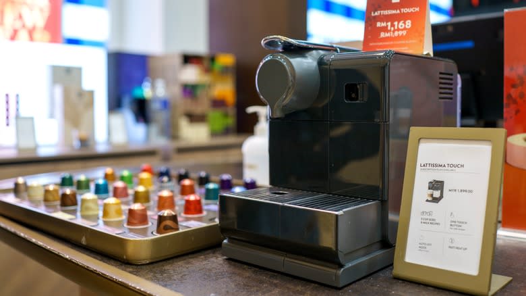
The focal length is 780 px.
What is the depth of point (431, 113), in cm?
94.3
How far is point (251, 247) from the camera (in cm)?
89.7
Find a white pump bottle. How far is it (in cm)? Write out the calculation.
Position in the image: (257, 149)
Edge pixels: (257, 183), (259, 106)
Size in pixels = sqrt((259 - 257)**2 + (183 - 106)**2) = 77 px
Physical size ~ 12.9 cm
Depth = focal length * physical size / size in pixels = 780 * 12.9 / 77 = 130.7 cm
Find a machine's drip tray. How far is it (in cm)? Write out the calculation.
Position in the image: (304, 199)
Edge pixels: (235, 194), (373, 201)
Size in pixels = sqrt((373 - 235)**2 + (201 - 194)**2) = 138 px
Physical size ~ 15.4 cm
Depth = focal length * physical size / size in pixels = 780 * 15.4 / 138 = 87.0 cm
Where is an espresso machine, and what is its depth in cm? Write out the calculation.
Position in the image: (334, 157)
Edge pixels: (280, 271), (387, 52)
Size in pixels = sqrt((387 - 280)**2 + (271 - 52)**2) = 244 px
Physical size ~ 27.3 cm
Depth = focal length * physical size / size in pixels = 780 * 27.3 / 244 = 87.3 cm
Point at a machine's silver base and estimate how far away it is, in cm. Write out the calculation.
Position in the image: (308, 264)
Edge pixels: (223, 253), (392, 263)
Size in pixels = sqrt((392 - 223)**2 + (263 - 253)**2) = 169 px
Physical size ~ 18.4 cm
Depth = focal length * physical size / size in pixels = 780 * 18.4 / 169 = 84.9 cm
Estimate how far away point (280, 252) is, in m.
0.87
